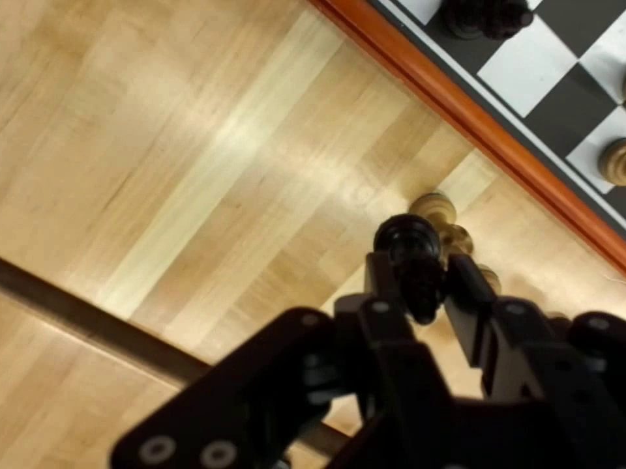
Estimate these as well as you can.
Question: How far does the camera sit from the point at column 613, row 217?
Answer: Roughly 11.6 inches.

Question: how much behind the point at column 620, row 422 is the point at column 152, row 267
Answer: Roughly 9.8 inches.

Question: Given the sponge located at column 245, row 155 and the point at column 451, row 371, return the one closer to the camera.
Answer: I don't see a sponge.

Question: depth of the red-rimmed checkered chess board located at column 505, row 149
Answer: I'd say 10.9 inches.

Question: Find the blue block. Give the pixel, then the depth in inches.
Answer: I can't tell, because I don't see any blue block.

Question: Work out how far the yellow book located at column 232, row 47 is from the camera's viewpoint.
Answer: I don't see any yellow book in this image.

